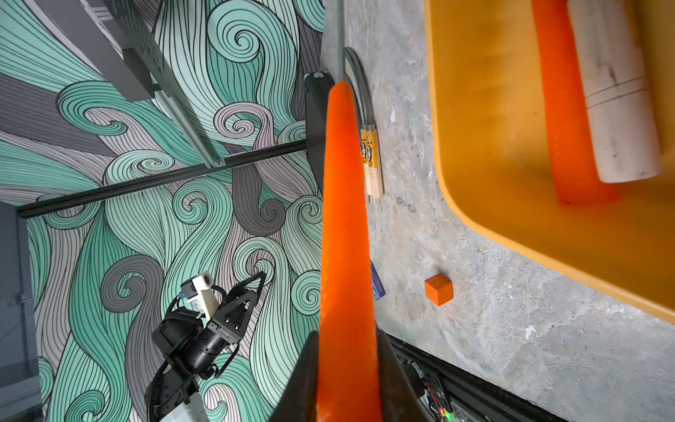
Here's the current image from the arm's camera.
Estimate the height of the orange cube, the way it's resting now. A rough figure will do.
3 centimeters.
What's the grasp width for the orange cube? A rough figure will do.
4 centimeters.
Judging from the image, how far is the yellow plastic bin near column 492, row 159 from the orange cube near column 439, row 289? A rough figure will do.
20 centimeters.
